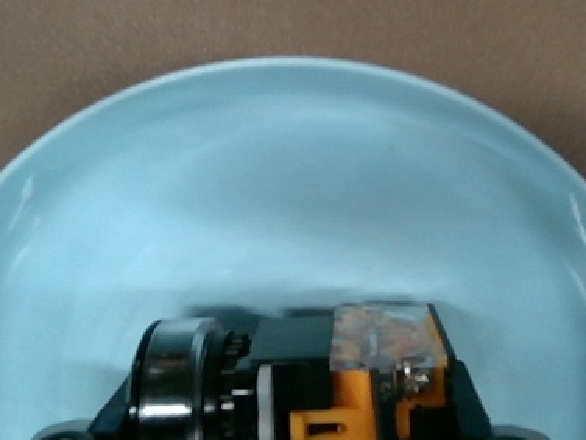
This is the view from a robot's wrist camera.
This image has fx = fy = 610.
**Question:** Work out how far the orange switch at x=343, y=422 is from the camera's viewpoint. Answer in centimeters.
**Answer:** 13

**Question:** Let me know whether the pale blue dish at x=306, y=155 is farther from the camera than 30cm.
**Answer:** No.

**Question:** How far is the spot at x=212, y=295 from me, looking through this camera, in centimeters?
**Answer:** 16

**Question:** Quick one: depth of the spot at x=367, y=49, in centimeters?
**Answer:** 15

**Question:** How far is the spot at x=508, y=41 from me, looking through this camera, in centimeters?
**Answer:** 14

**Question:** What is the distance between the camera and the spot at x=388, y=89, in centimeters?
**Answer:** 13

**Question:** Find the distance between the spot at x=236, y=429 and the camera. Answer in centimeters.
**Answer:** 13

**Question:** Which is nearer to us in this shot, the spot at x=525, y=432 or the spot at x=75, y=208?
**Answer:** spot at x=525, y=432

